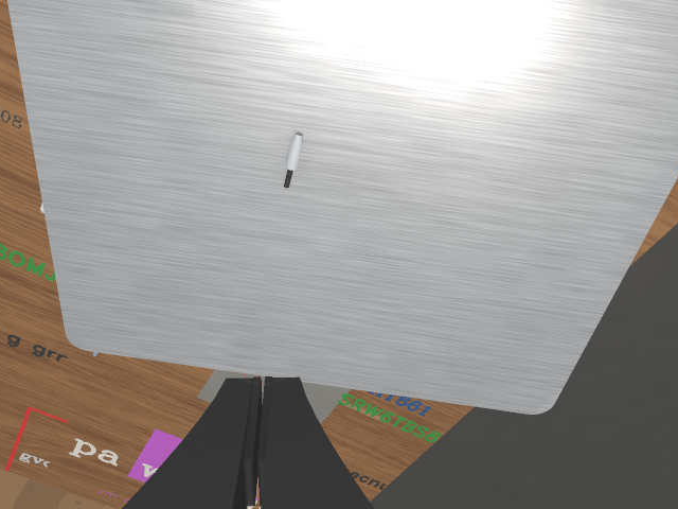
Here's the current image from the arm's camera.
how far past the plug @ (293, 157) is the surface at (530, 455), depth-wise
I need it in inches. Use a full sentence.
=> Relative to the camera, the surface at (530, 455) is deeper than the plug @ (293, 157) by 47.0 inches.
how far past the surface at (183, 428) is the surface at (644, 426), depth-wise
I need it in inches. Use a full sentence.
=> Relative to the camera, the surface at (644, 426) is deeper than the surface at (183, 428) by 37.3 inches.
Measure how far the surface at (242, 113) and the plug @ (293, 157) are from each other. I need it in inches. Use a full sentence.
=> A straight line from the surface at (242, 113) to the plug @ (293, 157) would be 1.5 inches long.
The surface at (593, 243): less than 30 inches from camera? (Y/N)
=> Y
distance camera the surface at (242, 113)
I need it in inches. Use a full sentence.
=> The distance between the camera and the surface at (242, 113) comes out to 13.3 inches.
